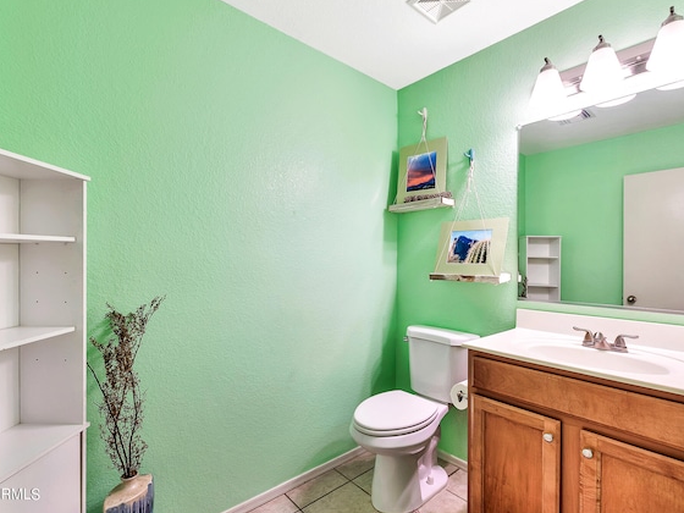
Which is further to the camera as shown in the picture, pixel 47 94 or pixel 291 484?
pixel 291 484

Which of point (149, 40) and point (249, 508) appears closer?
point (149, 40)

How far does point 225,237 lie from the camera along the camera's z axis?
1.53 m

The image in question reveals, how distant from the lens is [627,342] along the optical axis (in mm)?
1379

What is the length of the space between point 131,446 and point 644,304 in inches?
83.4

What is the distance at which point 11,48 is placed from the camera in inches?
42.4

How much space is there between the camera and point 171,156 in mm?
1392

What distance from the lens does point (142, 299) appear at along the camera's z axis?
132 centimetres

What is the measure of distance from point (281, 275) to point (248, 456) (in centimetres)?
90

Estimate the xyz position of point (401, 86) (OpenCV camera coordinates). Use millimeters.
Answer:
(405, -1163, 2231)

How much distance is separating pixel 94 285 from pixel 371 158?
1.63m

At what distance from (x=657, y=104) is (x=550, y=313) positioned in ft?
3.22

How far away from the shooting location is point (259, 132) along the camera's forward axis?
164 cm

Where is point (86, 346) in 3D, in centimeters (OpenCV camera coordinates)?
(-89, 31, 114)

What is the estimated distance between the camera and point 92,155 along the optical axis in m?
1.22

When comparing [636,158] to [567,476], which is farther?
[636,158]

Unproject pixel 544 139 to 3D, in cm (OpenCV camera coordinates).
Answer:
(102, -59, 165)

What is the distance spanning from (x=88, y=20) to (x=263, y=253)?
1104 millimetres

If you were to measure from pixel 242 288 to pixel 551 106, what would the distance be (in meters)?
1.74

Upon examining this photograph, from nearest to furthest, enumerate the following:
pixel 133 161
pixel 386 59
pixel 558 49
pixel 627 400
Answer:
pixel 627 400, pixel 133 161, pixel 558 49, pixel 386 59

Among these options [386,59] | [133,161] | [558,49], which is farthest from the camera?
[386,59]

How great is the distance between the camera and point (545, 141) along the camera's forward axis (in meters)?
1.65

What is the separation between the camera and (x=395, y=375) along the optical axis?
2.30m
